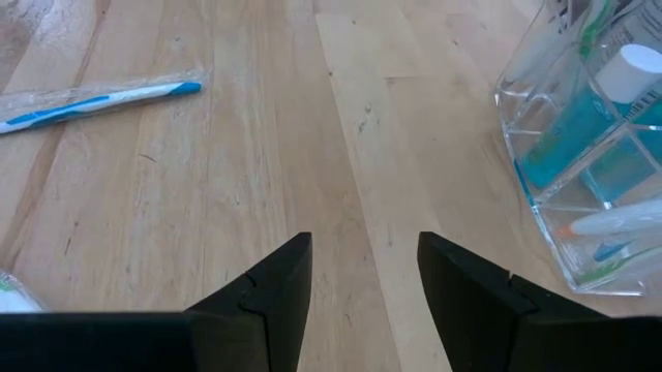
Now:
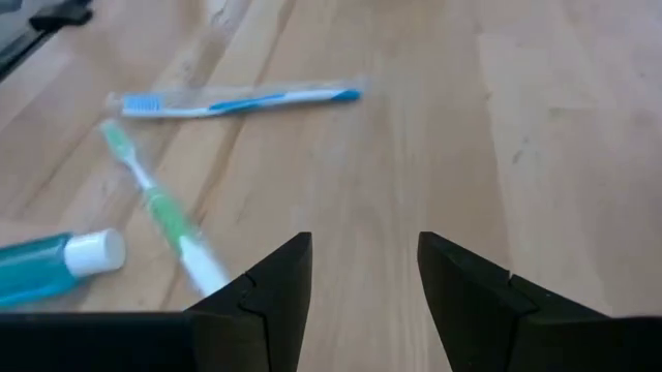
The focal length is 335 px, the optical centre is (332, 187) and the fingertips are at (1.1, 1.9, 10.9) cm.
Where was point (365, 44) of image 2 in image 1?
[202, 31]
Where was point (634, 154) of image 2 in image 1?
[454, 112]
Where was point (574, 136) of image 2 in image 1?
[408, 101]
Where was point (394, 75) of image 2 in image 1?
[236, 62]
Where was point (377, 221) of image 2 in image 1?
[232, 215]
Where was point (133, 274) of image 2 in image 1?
out of view
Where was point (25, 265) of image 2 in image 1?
out of view
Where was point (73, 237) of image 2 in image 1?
out of view
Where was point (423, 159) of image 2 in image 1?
[274, 144]
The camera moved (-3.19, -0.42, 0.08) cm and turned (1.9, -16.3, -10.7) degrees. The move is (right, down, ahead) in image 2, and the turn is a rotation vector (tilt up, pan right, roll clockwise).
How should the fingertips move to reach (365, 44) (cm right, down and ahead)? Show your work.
Match in image 1: (202, 31)
Lens distortion: small
Without the rotation = (202, 31) rotated by (-1.9, 16.3, 10.7) degrees = (331, 41)
Parallax in x = 331 − 365 = -34 px
Pixels from centre = 331 − 332 = -1 px
Depth = (focal length × move right − pixels from centre × move ahead) ÷ parallax = (335 × (-3.19) − (-1) × 0.08) ÷ (-34) = (-1068.65 − (-0.08)) ÷ (-34) = -1068.57 ÷ (-34) = 31.4 cm
Right of the camera = (x − centre x) × depth ÷ focal length = (365 − 332) × 31.4 ÷ 335 = 3.1 cm
Down from the camera = (y − centre y) × depth ÷ focal length = (44 − 187) × 31.4 ÷ 335 = -13.4 cm
From the fingertips = (right, down, depth) − fingertips = (3.1, -13.4, 31.4) − (1.1, 1.9, 10.9) = (2.0, -15.3, 20.5) cm
Between the fingers? no
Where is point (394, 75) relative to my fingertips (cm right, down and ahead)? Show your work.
Match in image 1: (236, 62)
Lens distortion: small
Without the rotation = (236, 62) rotated by (-1.9, 16.3, 10.7) degrees = (356, 72)
Parallax in x = 356 − 394 = -38 px
Pixels from centre = 356 − 332 = 24 px
Depth = (focal length × move right − pixels from centre × move ahead) ÷ parallax = (335 × (-3.19) − 24 × 0.08) ÷ (-38) = (-1068.65 − 1.92) ÷ (-38) = -1070.57 ÷ (-38) = 28.2 cm
Right of the camera = (x − centre x) × depth ÷ focal length = (394 − 332) × 28.2 ÷ 335 = 5.2 cm
Down from the camera = (y − centre y) × depth ÷ focal length = (75 − 187) × 28.2 ÷ 335 = -9.4 cm
From the fingertips = (right, down, depth) − fingertips = (5.2, -9.4, 28.2) − (1.1, 1.9, 10.9) = (4.1, -11.3, 17.3) cm
Between the fingers? no
